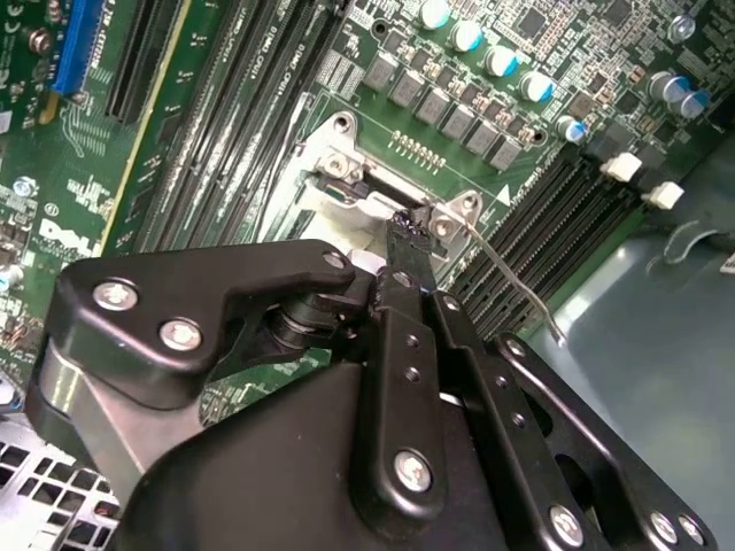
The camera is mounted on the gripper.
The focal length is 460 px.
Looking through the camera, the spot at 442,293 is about 13.0 centimeters away.
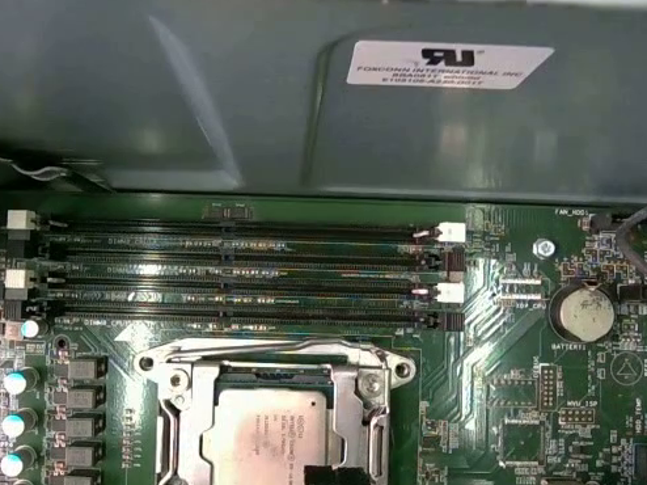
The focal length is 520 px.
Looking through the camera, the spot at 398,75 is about 9.0 centimeters away.
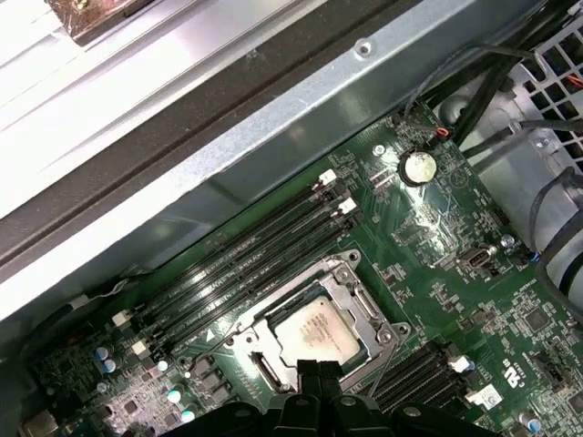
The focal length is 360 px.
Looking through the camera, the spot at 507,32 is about 22.8 centimeters away.
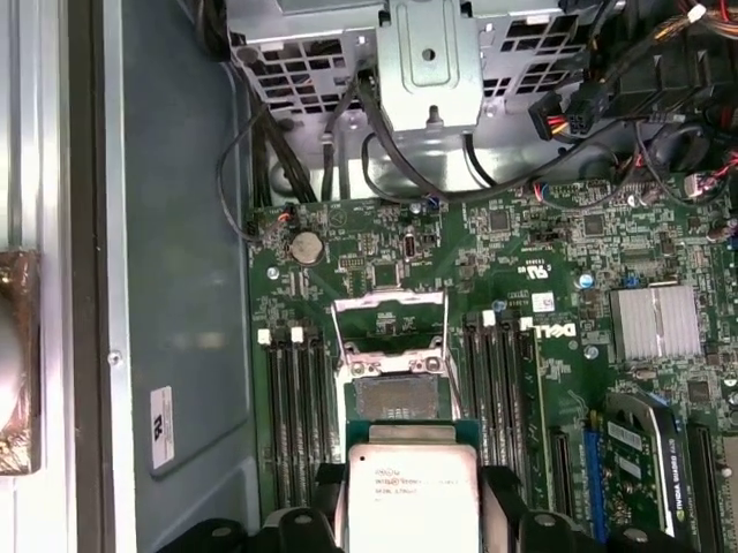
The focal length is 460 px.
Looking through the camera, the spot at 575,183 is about 28.7 centimeters away.
